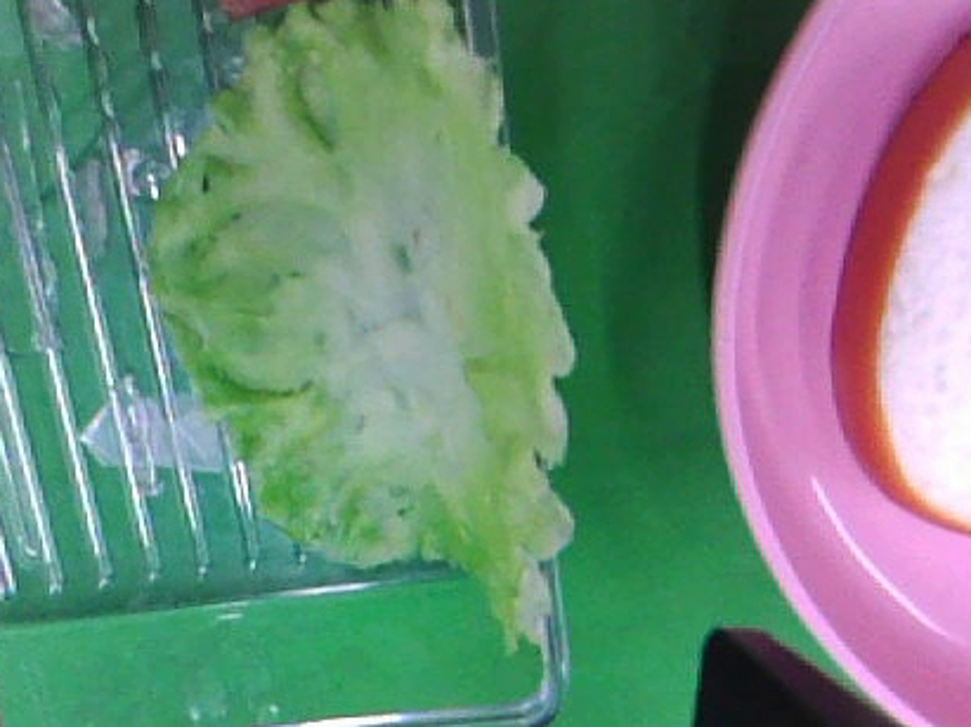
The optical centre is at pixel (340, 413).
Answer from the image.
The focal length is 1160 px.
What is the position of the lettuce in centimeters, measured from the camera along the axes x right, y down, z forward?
(0.2, -2.6, 22.0)

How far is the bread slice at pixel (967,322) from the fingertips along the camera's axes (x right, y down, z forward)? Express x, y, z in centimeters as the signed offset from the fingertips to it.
(10.7, -4.7, 7.9)

